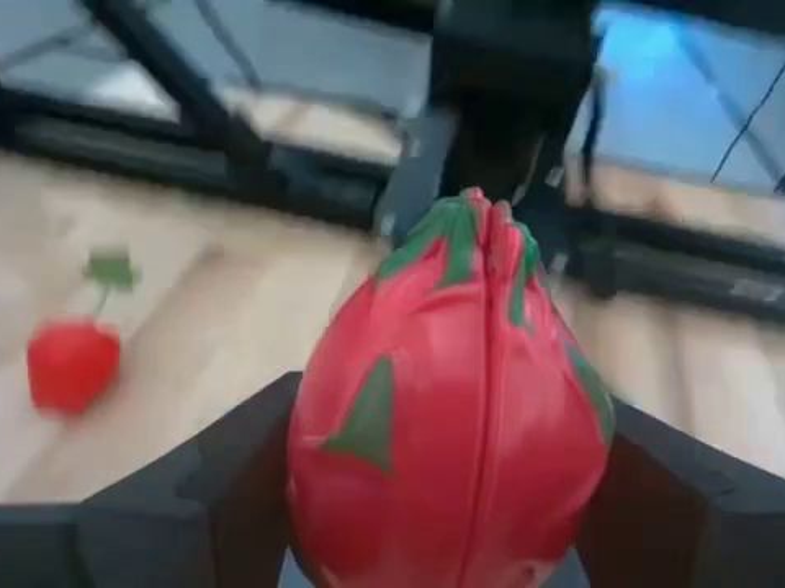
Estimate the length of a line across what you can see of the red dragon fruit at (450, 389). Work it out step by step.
Physical size ~ 4.6 cm
Edges: (300, 389), (605, 389)
Apparent size = 605 - 300 = 305 px
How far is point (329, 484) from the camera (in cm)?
7.1
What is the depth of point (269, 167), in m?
0.348
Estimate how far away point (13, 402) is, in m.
0.242
